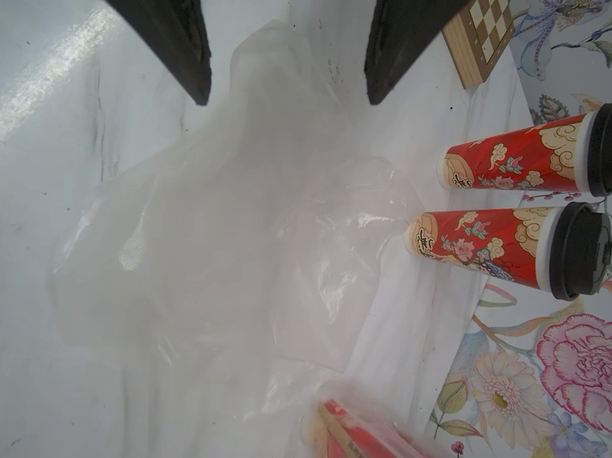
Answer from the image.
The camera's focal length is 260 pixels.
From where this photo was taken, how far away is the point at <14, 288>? It's about 16.2 centimeters away.
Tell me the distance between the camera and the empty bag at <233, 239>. 24.6 centimeters.
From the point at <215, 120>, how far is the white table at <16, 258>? Estimated: 17.4 centimeters.
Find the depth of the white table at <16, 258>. Its depth is about 16.2 centimeters.
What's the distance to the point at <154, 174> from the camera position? 20.5 centimeters from the camera.
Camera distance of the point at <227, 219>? The depth is 24.1 centimeters.
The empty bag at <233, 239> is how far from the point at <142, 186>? Straight line: 8.8 centimeters.
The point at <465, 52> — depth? It's about 40.2 centimeters away.
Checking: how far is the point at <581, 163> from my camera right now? About 29.2 centimeters.
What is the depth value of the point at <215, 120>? About 22.8 centimeters.
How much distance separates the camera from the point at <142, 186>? About 20.0 centimeters.
